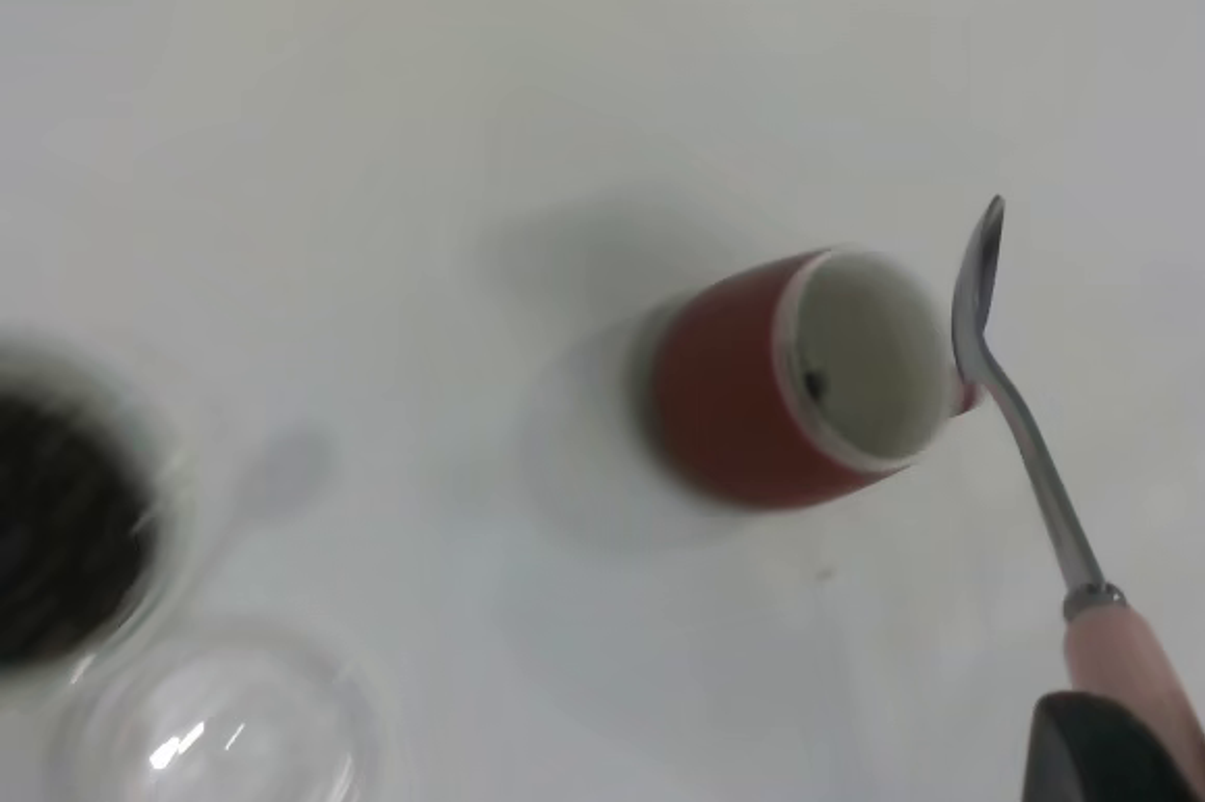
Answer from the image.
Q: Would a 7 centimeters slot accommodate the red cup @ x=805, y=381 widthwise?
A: no
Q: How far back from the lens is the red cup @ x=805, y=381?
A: Roughly 42.3 centimeters.
